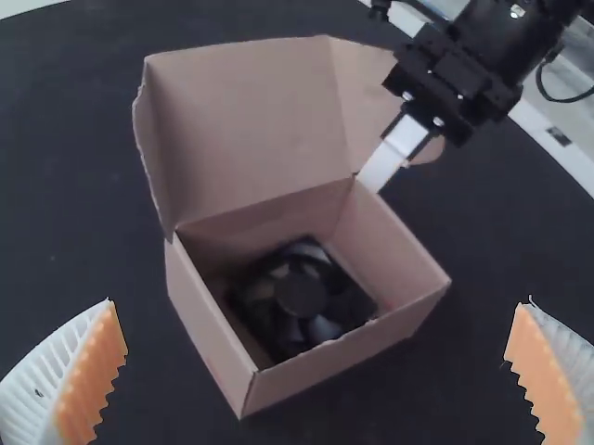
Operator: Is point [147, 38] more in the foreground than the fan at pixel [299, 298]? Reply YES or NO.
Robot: NO.
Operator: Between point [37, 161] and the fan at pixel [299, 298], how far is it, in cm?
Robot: About 32.8 cm.
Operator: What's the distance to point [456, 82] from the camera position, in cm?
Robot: About 29.9 cm.
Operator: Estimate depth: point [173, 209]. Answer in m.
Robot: About 0.346 m.
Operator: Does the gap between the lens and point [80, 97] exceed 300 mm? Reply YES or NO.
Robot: YES.
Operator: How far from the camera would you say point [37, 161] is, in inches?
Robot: About 18.6 in.
